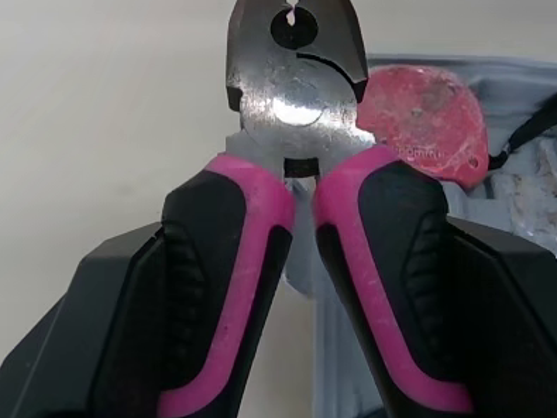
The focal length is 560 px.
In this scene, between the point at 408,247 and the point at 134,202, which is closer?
the point at 408,247

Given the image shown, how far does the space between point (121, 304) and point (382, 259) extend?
0.038 m

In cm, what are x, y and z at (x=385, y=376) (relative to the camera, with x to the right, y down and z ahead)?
(1.5, 2.3, 7.7)

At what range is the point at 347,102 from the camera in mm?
99

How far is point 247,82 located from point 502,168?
6.44 inches

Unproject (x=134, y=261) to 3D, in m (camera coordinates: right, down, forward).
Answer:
(-0.019, 0.007, 0.071)

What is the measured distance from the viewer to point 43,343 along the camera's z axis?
0.065m

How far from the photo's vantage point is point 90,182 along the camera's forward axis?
0.246 m

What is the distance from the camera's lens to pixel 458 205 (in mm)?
213

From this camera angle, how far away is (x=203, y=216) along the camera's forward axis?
8.6 centimetres

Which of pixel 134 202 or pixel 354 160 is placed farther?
pixel 134 202

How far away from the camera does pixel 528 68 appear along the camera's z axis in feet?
0.791

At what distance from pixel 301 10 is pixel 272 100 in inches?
0.81

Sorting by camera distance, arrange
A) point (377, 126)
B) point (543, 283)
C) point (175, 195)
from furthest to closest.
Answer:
point (377, 126) > point (175, 195) > point (543, 283)

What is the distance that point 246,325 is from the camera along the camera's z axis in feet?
0.257

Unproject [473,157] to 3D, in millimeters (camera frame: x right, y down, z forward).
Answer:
(75, -20, 217)

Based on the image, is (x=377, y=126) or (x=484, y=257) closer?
(x=484, y=257)

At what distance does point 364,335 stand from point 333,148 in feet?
0.108

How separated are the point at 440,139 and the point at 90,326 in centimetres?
18.4

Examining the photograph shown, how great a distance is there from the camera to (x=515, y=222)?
0.216m

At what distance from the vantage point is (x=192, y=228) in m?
0.085

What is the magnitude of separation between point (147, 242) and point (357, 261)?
0.100ft

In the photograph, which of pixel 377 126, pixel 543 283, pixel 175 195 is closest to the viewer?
pixel 543 283
